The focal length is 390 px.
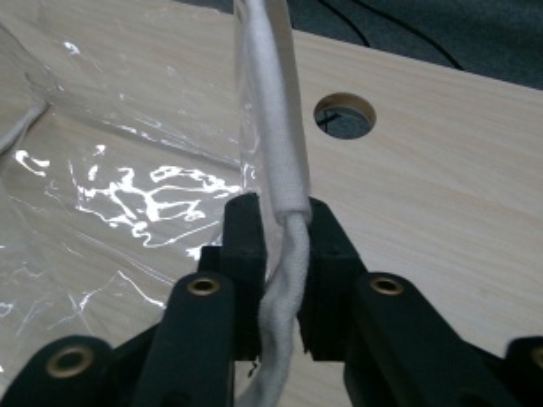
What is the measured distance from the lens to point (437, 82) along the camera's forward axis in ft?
1.11

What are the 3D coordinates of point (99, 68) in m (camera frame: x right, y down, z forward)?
(-0.162, -0.128, 0.349)

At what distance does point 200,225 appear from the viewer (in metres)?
0.27

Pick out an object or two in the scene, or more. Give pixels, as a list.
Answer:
- thicker white handle (276, 138)

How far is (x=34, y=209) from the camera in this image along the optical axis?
0.902ft

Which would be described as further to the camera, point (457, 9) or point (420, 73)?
point (457, 9)

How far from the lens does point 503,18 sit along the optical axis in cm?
136.3

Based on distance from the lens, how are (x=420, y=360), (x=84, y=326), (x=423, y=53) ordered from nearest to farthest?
(x=420, y=360) < (x=84, y=326) < (x=423, y=53)

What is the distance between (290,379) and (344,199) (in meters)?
0.13

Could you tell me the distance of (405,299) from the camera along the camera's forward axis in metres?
0.07

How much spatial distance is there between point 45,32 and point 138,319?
0.32m

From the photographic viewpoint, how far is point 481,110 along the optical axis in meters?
0.32

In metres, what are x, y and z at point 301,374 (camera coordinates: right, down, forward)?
(0.017, 0.099, 0.227)

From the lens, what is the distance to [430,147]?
306 mm

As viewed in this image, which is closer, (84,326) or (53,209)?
(84,326)

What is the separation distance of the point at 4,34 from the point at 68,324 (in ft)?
1.05

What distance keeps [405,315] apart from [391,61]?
0.33 m

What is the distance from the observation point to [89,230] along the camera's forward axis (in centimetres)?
26.8
